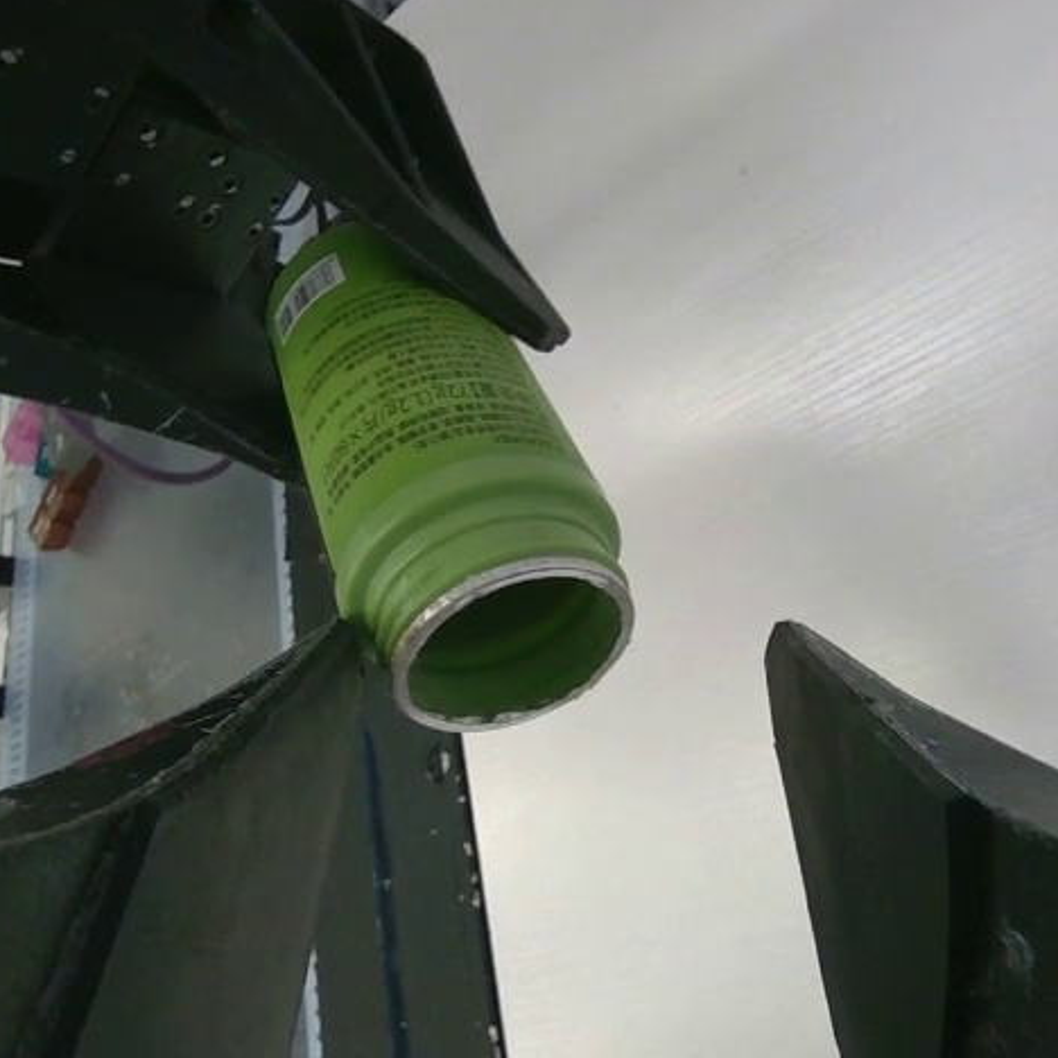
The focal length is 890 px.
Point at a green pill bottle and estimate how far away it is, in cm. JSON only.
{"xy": [471, 532], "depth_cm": 12.9}
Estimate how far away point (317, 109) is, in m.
0.15
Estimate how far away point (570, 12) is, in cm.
49.0
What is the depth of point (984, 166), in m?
0.33
